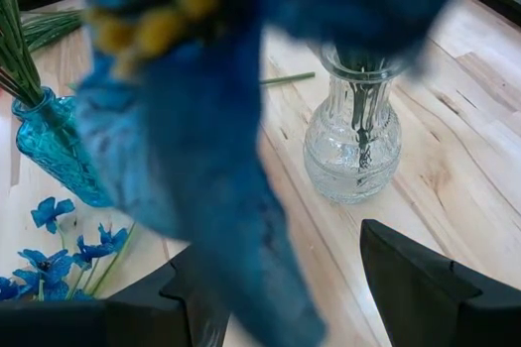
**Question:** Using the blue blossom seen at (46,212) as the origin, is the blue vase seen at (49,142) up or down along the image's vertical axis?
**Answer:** up

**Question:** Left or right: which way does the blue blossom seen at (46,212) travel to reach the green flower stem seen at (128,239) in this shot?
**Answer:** right

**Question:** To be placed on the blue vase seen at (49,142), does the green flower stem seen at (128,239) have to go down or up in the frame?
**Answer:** up

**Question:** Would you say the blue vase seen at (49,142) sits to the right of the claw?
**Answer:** Nope

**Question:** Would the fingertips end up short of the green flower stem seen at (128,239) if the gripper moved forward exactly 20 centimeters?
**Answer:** Nope

